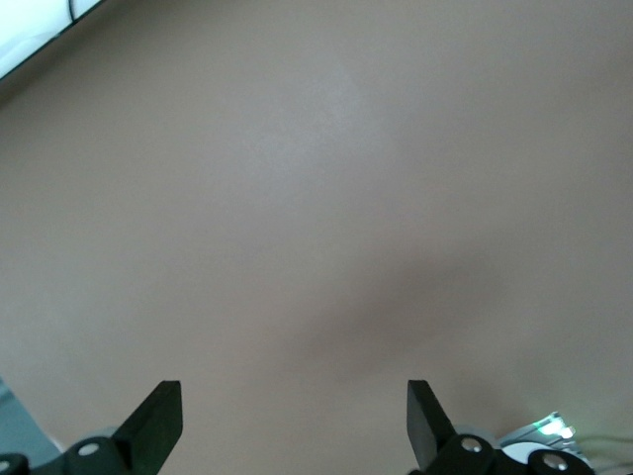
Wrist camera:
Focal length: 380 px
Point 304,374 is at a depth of 635 mm.
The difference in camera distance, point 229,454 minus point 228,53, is 97 mm.
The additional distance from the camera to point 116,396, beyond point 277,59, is 93 mm.
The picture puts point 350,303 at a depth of 613 mm.
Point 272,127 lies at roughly 579 mm from the camera.
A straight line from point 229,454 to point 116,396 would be 221 mm long.
